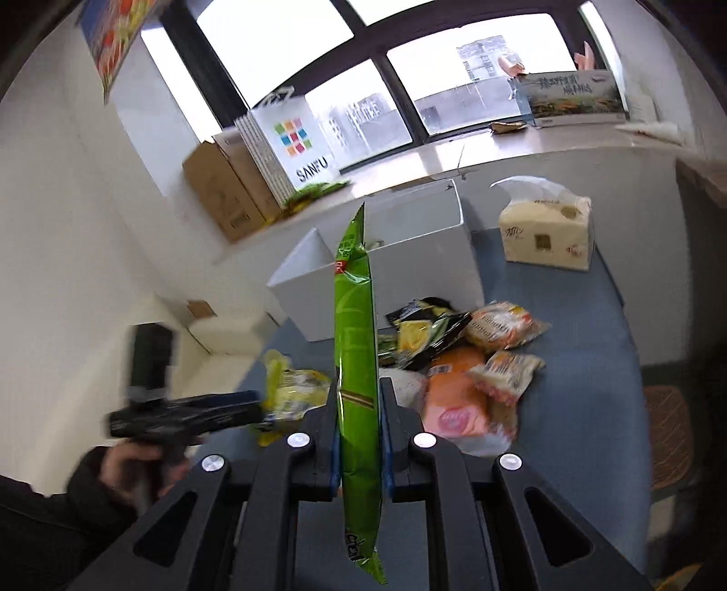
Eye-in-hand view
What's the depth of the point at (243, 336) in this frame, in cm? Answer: 100.9 centimetres
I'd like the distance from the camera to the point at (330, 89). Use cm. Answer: 85.0 centimetres
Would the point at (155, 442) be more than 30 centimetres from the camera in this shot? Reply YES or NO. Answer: NO
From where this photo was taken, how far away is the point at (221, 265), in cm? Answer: 91.7 centimetres
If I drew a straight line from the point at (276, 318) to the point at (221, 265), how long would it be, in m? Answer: 0.285 metres
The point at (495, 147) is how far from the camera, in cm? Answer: 46.2 centimetres
